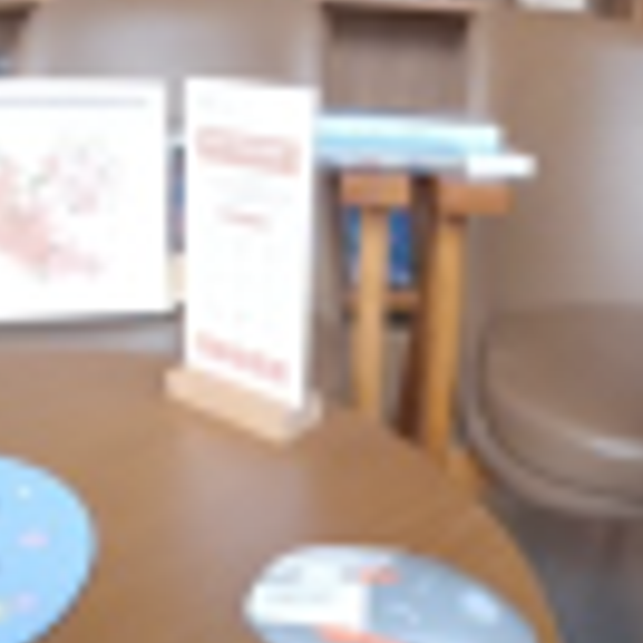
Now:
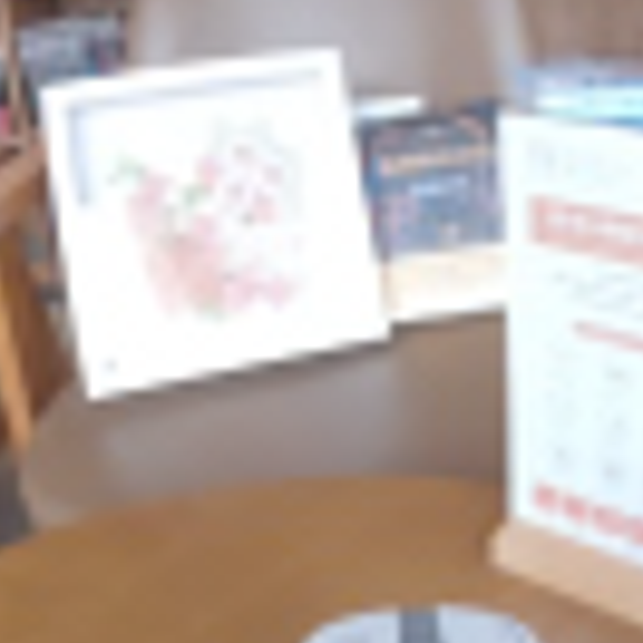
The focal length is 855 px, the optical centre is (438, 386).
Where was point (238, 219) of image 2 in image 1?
[68, 206]
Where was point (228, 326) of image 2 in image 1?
[49, 286]
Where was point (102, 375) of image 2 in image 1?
out of view
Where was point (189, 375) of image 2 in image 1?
[10, 320]
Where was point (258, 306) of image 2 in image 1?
[74, 275]
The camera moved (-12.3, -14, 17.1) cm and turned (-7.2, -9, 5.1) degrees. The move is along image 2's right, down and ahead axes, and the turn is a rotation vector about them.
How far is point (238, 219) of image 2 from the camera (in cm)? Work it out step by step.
In image 1: (68, 206)
Lens distortion: too large to triangulate
Depth by eye: about 77.1 cm
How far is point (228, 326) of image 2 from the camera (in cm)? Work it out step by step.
In image 1: (49, 286)
Lens distortion: too large to triangulate
Depth by eye: about 76.3 cm
